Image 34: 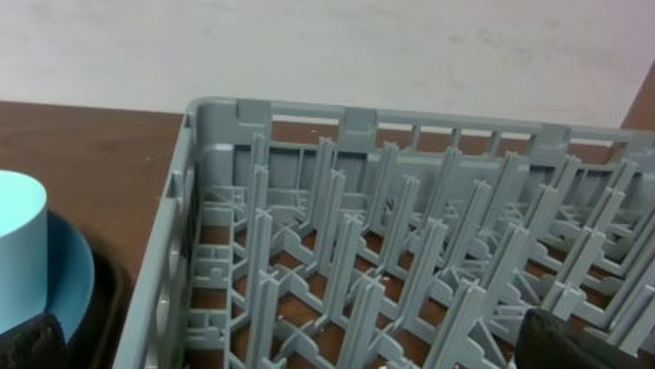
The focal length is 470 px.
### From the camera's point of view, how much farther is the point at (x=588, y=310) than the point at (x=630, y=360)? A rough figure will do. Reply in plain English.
Around 0.29 m deeper.

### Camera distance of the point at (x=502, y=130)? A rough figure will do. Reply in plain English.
Roughly 0.45 m from the viewpoint.

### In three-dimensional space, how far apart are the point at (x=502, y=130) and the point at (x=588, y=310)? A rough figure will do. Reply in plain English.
Roughly 0.17 m.

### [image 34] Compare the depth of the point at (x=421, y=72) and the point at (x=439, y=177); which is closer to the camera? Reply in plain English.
The point at (x=439, y=177) is the nearer one.

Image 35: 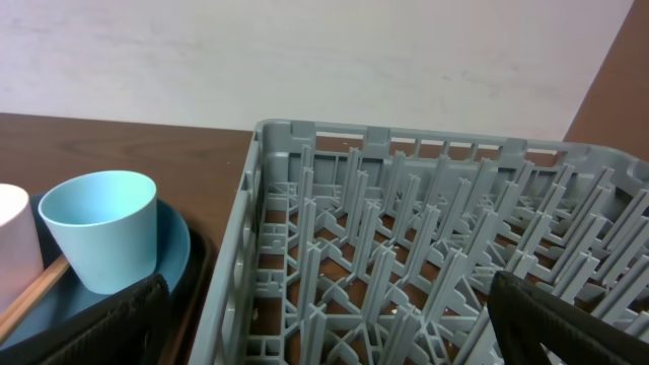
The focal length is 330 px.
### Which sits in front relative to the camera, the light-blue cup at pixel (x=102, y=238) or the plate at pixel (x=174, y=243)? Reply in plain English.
That's the light-blue cup.

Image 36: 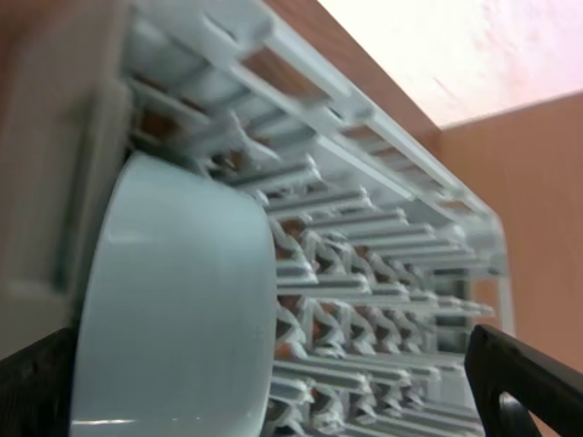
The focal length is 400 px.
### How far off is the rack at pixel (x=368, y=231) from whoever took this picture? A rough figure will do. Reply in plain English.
About 0.36 m.

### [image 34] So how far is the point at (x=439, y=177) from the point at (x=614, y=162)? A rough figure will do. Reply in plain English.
0.19 m or so.

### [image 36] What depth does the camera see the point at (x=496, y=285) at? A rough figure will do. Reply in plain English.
Around 0.47 m.

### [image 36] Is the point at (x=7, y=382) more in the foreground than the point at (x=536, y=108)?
yes

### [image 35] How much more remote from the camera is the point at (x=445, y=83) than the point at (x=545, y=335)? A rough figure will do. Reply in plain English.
Around 0.52 m, I think.

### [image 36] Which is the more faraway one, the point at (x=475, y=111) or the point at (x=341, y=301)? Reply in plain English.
The more distant is the point at (x=475, y=111).

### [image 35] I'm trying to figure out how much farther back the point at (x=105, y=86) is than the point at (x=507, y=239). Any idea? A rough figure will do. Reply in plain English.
Just about 0.16 m.

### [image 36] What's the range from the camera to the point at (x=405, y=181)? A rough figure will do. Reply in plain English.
It's roughly 0.36 m from the lens.

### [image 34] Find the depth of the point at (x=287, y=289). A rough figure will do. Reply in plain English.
Close to 0.33 m.

